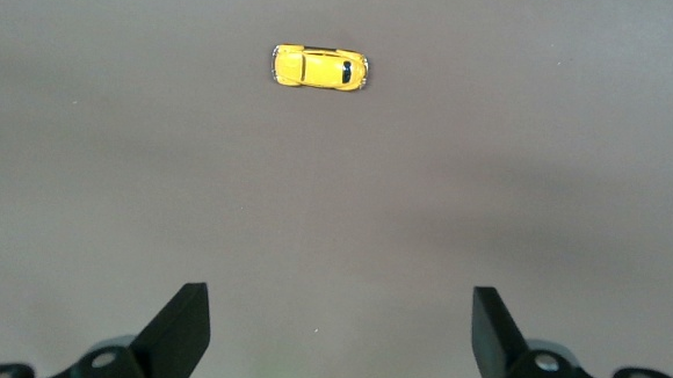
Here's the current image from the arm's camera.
Prompt: sideways move needed to align with the yellow beetle car at pixel [310, 66], in cm? Format: JSON Use signs: + is right.
Response: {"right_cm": -5.8}

